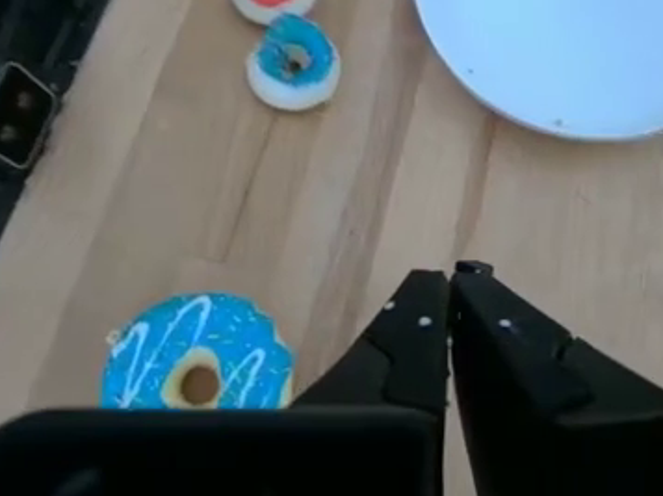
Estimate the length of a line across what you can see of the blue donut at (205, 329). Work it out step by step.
Physical size ≈ 7.7 cm
Edge pixels: (110, 351), (288, 351)
Apparent size = 288 - 110 = 178 px
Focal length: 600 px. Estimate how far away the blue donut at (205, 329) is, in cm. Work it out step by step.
Depth = focal length · physical size / apparent size = 600 · 7.7 / 178 = 26.0 cm
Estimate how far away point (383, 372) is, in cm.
6.5
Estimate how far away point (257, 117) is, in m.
0.324
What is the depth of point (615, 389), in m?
0.062
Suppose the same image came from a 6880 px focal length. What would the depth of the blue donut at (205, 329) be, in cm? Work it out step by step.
Depth = focal length · physical size / apparent size = 6880 · 7.7 / 178 = 297.6 cm
